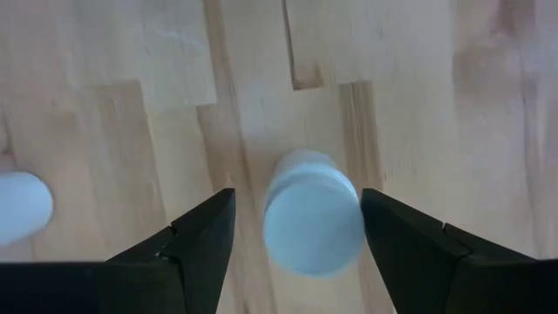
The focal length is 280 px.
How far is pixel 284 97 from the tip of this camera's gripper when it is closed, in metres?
0.072

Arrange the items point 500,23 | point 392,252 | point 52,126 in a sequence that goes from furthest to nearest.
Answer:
point 52,126
point 500,23
point 392,252

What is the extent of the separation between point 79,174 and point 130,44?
0.084 meters

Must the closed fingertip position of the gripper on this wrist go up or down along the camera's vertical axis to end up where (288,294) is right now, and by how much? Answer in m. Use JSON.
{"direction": "down", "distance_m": 0.067}

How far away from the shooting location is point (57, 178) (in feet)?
0.567

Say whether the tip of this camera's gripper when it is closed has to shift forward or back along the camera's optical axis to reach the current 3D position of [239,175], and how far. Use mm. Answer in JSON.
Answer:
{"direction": "forward", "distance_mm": 58}

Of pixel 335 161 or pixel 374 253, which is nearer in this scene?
pixel 374 253

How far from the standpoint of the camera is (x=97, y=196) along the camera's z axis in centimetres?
17.3

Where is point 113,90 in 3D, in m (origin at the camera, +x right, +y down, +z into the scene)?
(-0.094, -0.038, 0.164)

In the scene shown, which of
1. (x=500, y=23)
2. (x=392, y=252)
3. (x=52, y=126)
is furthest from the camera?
(x=52, y=126)

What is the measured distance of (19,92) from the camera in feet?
0.547

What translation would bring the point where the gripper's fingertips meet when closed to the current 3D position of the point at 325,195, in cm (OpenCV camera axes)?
(0.5, -0.6, -1.9)

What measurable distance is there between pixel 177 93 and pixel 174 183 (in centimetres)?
5.3

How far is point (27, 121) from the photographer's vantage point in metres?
0.169

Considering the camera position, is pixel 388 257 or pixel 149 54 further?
pixel 149 54

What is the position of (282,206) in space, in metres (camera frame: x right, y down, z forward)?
(0.002, 0.016, 0.091)

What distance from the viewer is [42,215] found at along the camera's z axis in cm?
16.7

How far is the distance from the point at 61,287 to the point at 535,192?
0.214 metres

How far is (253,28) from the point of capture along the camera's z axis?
15.5 cm

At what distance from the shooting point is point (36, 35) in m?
0.162

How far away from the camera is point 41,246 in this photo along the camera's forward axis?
0.180 meters

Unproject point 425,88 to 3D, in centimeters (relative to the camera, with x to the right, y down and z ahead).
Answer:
(8.1, -3.7, 15.5)

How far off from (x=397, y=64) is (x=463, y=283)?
12.6 centimetres

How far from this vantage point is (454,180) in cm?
16.1

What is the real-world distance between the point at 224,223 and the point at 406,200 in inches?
4.69

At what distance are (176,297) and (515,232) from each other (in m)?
0.192

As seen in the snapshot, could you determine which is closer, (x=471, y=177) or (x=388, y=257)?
(x=388, y=257)
